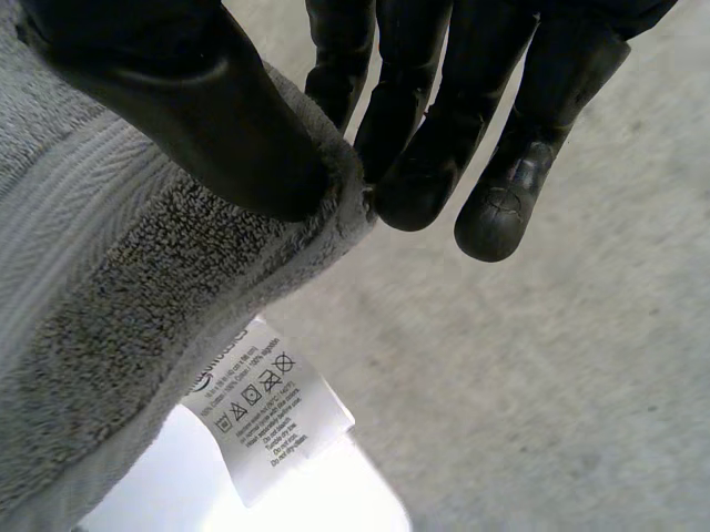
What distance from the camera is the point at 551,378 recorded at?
0.62 metres

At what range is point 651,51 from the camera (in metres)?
0.55

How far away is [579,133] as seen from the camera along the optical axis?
58.0 cm

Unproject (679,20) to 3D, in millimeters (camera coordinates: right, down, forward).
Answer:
(406, -300, 537)

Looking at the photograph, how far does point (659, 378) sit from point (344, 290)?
452 mm

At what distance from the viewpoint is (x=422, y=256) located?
25.55 inches

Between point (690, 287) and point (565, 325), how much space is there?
160 mm

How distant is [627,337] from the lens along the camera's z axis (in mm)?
588

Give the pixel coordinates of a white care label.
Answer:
(260, 417)

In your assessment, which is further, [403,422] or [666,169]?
[403,422]

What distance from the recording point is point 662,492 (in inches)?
23.40

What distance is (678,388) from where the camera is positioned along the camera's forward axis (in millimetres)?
578

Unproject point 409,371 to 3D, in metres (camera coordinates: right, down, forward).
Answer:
(0.090, 0.168, 0.670)

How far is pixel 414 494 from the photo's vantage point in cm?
68.5

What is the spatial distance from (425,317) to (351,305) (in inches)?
4.56

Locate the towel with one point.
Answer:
(121,298)

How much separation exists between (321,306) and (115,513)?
381 mm
